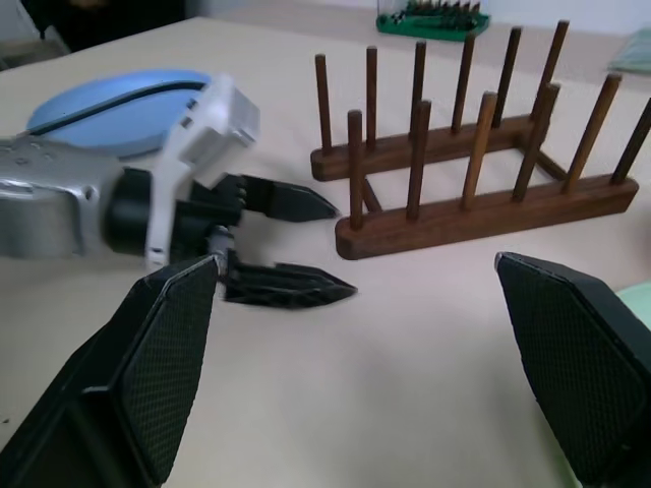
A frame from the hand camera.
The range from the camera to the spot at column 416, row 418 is 186 mm.
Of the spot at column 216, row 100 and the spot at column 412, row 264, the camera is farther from the spot at column 412, row 264.
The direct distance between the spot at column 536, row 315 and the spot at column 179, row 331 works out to 73 mm.
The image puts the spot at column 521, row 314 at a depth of 91 mm.
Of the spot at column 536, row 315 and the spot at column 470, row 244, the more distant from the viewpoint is the spot at column 470, row 244.
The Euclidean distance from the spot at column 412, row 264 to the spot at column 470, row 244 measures 44 mm.
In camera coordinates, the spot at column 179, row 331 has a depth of 76 mm.
